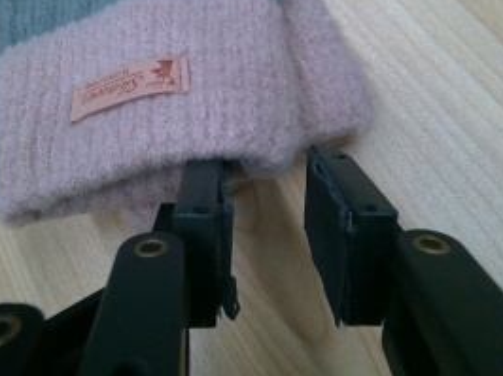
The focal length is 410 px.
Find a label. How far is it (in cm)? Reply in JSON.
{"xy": [156, 76], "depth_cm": 11.0}
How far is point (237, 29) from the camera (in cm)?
11.7
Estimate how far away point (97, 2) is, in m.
0.129
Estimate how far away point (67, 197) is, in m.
0.112
